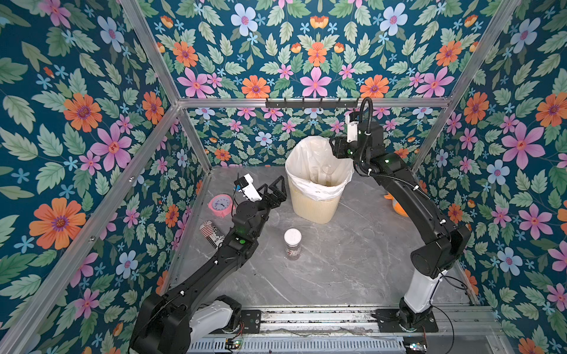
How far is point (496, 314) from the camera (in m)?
0.761
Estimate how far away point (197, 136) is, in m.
1.098
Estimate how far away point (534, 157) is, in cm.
62.6
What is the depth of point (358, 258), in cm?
89.7
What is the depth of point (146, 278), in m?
0.793
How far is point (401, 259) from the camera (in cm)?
89.3
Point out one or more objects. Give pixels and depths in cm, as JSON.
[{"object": "black hook rail", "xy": [285, 103], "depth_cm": 94.5}]
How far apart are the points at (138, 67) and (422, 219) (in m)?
0.999
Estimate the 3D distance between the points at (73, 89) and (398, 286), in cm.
116.9
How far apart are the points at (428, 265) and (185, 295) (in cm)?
53.0
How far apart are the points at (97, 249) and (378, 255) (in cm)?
95.7
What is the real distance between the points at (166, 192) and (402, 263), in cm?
103.7
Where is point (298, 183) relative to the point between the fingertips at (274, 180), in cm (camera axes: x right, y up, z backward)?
8.3, -1.0, -2.5
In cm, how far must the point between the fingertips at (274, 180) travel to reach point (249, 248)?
25.4
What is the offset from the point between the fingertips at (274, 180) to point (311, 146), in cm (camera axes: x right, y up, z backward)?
13.9, 15.1, -18.2
